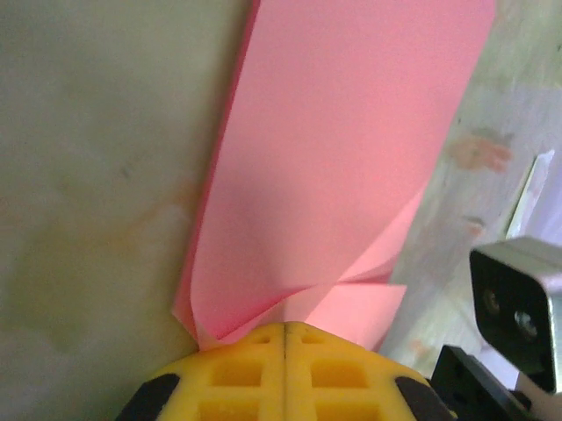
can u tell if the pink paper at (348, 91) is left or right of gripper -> right
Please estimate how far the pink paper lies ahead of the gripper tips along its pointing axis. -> around 17mm
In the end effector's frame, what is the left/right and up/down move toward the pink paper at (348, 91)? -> right: 15mm, up: 57mm
